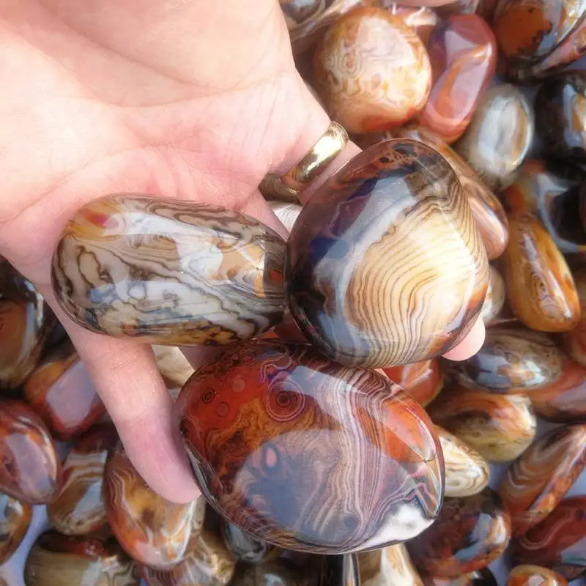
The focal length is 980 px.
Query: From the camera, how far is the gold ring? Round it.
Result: 22 cm
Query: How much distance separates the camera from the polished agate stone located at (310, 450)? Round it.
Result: 18 cm
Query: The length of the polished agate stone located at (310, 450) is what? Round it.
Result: 5 cm
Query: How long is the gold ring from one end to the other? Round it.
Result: 2 cm
